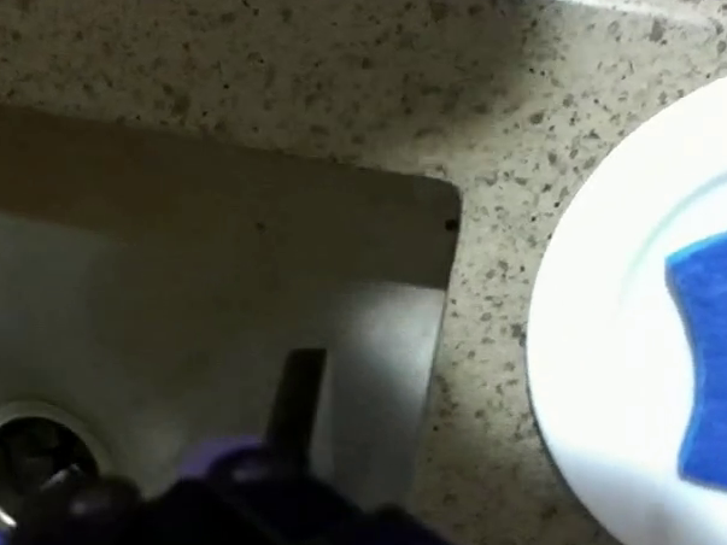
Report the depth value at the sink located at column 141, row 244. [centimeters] 55.9 centimeters
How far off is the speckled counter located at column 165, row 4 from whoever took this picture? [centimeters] 36.6 centimeters
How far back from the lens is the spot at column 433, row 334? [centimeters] 53.0 centimeters
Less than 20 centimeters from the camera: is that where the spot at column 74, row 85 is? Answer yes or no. No
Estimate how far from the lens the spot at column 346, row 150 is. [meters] 0.365 meters
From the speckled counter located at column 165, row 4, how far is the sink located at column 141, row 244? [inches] 8.7 inches
